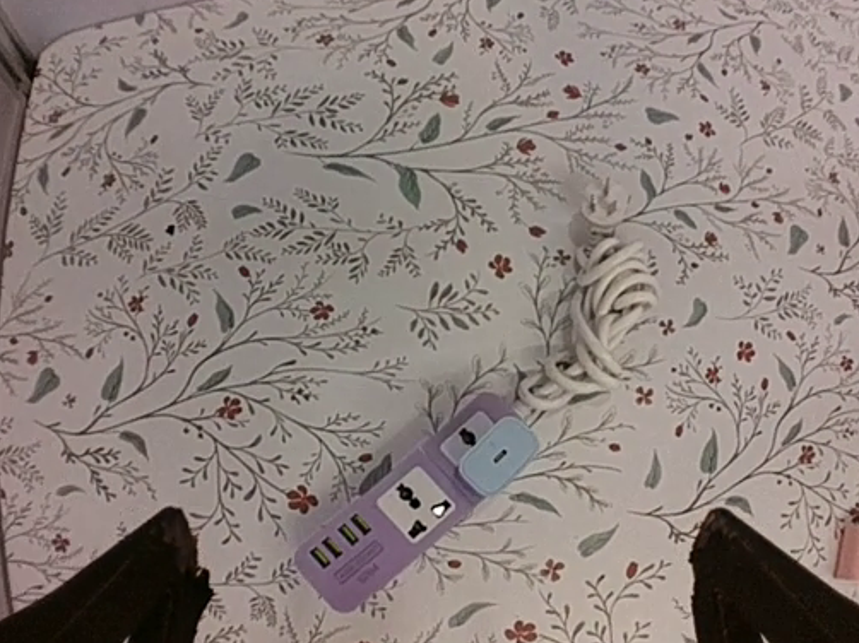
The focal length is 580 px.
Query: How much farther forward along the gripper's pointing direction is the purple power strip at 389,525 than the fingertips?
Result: 0.152 m
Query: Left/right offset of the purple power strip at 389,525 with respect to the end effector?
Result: left: 0.032 m
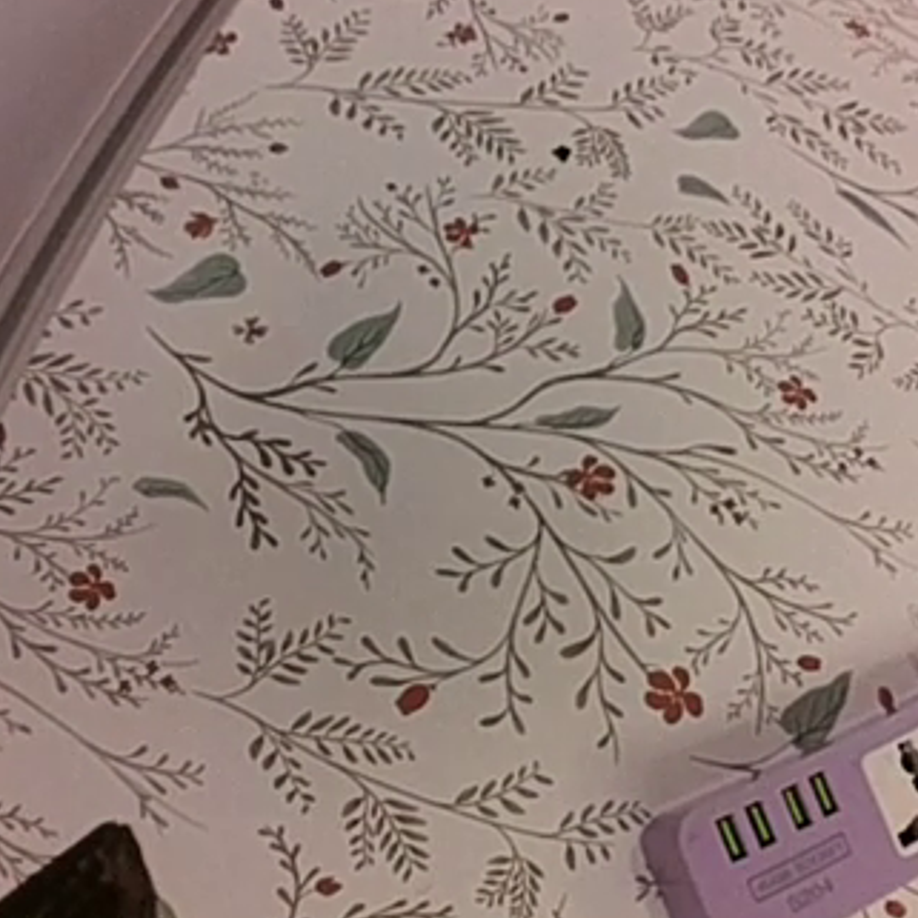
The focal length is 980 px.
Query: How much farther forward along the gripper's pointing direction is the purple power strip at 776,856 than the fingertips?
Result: 0.107 m
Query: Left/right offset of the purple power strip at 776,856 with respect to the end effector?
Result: right: 0.057 m
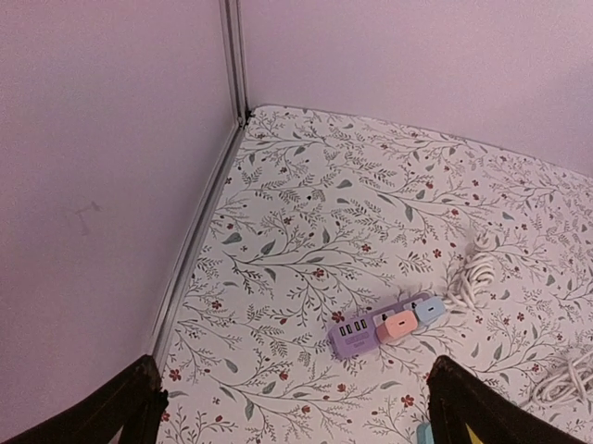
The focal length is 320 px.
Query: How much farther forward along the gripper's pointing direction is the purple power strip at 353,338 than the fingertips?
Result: 0.232 m
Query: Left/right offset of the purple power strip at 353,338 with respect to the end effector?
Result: right: 0.079 m
